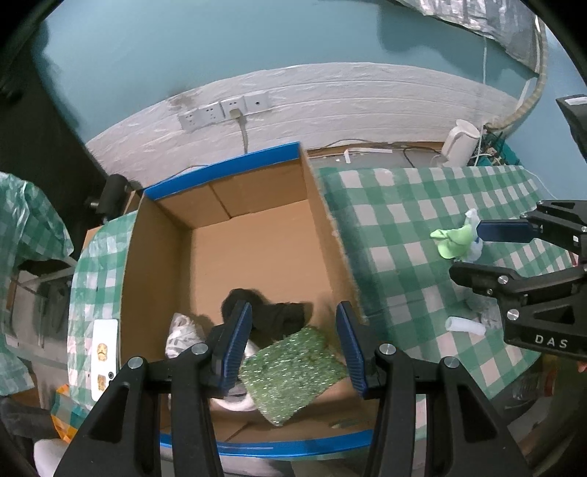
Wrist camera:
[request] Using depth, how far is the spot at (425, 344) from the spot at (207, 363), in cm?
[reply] Best guess: 25.7 cm.
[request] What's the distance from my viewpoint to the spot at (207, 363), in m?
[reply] Close to 0.073 m.
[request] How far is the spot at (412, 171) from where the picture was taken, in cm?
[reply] Roughly 33.3 cm from the viewpoint.
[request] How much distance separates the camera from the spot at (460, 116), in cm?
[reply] It's 67.8 cm away.
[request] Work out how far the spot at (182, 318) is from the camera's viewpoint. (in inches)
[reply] 9.4 in or so.
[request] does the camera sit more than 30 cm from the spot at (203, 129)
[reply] yes
